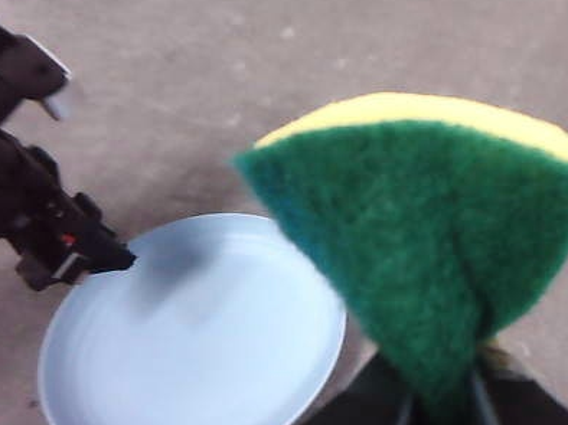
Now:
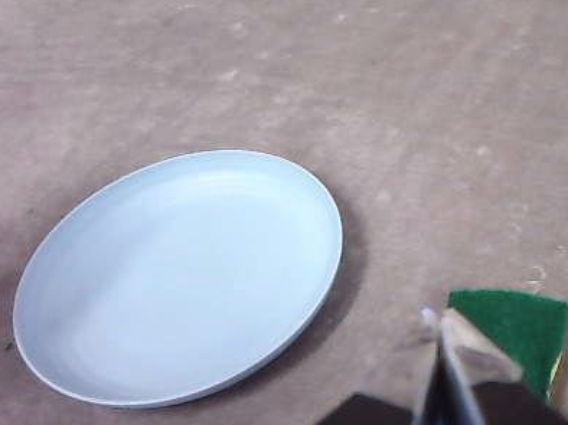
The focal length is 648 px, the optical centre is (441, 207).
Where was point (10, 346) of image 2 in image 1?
[34, 404]
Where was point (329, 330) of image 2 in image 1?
hidden
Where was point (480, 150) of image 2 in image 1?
hidden
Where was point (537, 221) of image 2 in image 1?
hidden
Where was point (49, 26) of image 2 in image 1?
[52, 53]
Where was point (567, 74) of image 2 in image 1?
hidden
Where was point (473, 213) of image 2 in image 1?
hidden
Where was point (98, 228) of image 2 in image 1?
[114, 287]
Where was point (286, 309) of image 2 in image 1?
[292, 378]
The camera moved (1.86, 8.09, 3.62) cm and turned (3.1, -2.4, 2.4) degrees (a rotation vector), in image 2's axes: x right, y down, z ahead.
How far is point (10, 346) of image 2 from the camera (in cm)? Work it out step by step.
Match in image 1: (34, 404)
Lens distortion: small
Corrected for the turn = (34, 404) rotated by (-3.1, 2.4, -2.4) degrees = (73, 454)
Shift in y = 454 - 346 = 108 px
Pixels from centre = 454 - 207 = 247 px
Depth = (focal length × move down - pixels from centre × move ahead) / shift = (648 × 8.09 - 247 × 3.62) / 108 = (5242.32 - 894.14) / 108 = 4348.18 / 108 = 40.3 cm
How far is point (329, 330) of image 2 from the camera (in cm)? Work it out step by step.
Match in image 1: hidden, so can't triangulate
Estimated depth ≈ 39.6 cm
